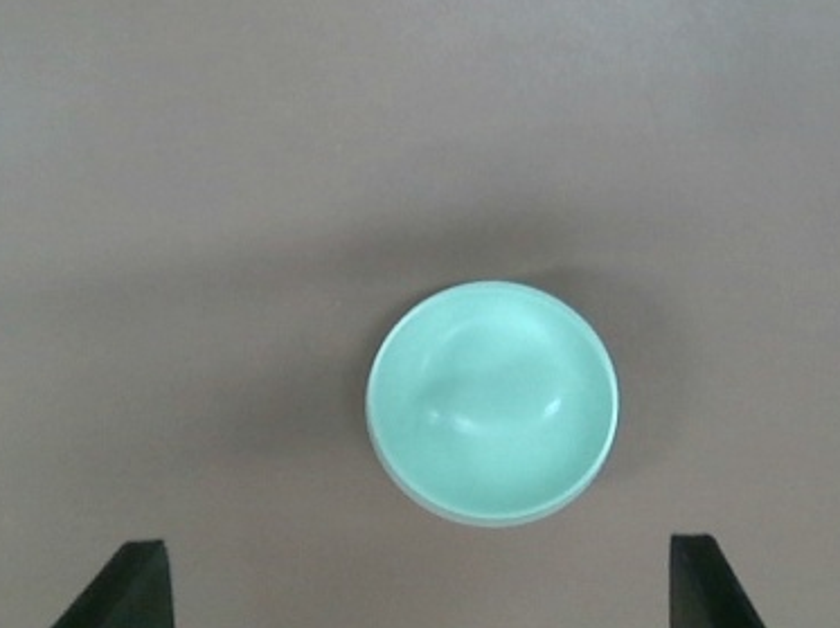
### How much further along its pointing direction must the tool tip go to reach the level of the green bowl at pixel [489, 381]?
In the pointing direction, the distance still to close between the jaws and the green bowl at pixel [489, 381] is 0.343 m.

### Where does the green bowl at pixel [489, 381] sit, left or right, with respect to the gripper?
To line up with the green bowl at pixel [489, 381], the gripper must shift right.

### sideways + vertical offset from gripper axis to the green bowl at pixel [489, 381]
The in-plane displacement from the gripper axis to the green bowl at pixel [489, 381] amounts to 0.021 m to the right and 0.065 m down.

